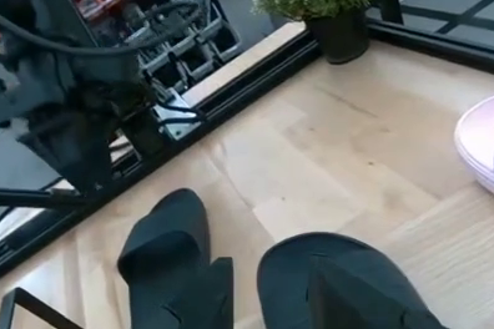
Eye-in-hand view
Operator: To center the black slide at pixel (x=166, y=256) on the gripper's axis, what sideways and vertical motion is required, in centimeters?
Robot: 7.9 cm to the left and 15.2 cm down
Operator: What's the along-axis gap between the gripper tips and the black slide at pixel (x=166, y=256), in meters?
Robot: 0.296 m
